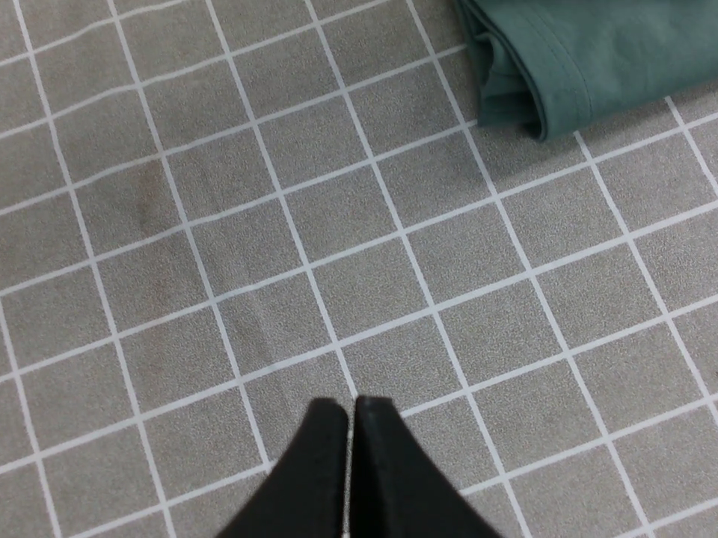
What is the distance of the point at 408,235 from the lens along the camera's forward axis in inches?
12.48

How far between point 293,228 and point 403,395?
9.3 centimetres

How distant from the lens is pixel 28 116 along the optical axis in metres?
0.335

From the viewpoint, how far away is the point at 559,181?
0.322 meters

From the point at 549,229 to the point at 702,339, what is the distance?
0.267 ft

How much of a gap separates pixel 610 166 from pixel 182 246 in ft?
0.672

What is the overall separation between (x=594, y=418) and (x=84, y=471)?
0.736ft

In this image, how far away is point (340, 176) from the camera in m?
0.324

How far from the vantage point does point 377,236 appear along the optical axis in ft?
1.040

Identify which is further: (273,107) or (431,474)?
(273,107)

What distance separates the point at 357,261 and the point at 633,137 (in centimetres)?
14.3

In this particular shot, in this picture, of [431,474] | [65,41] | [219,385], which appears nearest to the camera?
[431,474]

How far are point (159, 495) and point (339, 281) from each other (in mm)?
123

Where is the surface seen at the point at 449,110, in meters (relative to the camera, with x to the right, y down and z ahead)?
(0.044, -0.077, 0.330)

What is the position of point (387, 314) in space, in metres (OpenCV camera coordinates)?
(0.013, 0.021, 0.308)

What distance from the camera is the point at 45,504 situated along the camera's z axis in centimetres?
29.2

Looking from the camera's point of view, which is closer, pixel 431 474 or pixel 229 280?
pixel 431 474

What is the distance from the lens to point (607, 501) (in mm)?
289

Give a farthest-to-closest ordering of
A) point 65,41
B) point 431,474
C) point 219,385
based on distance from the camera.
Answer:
point 65,41 > point 219,385 > point 431,474

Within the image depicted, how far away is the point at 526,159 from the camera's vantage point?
0.324 metres

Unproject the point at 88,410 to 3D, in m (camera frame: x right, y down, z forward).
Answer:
(-0.122, 0.064, 0.301)

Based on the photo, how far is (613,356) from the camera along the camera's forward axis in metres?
0.303
